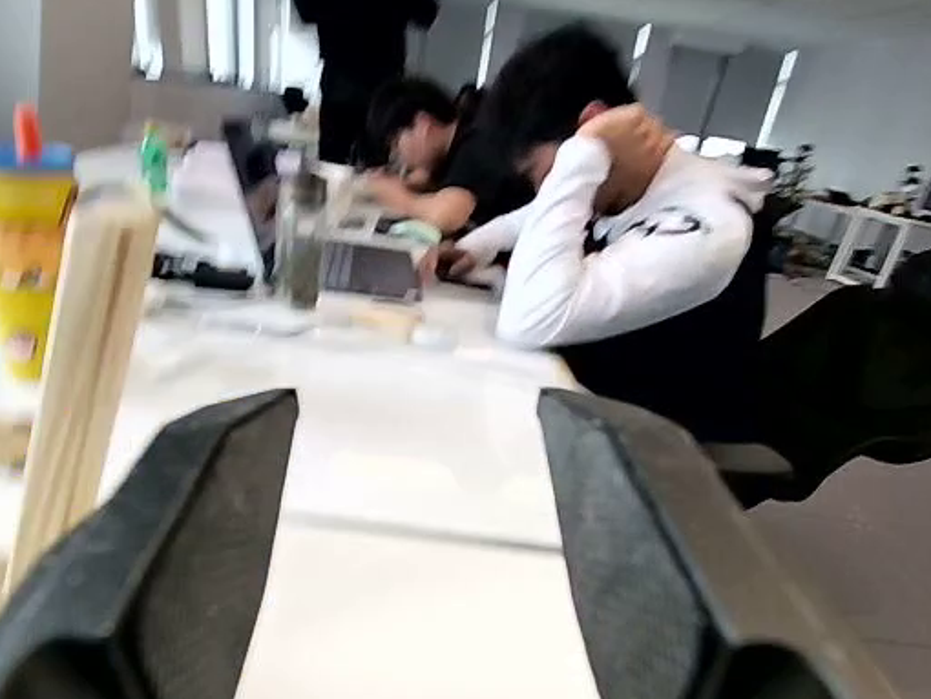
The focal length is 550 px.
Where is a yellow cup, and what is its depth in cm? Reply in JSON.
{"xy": [13, 203], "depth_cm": 41.5}
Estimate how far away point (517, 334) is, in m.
0.728
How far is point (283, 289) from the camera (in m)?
0.747
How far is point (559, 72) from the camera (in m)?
0.775
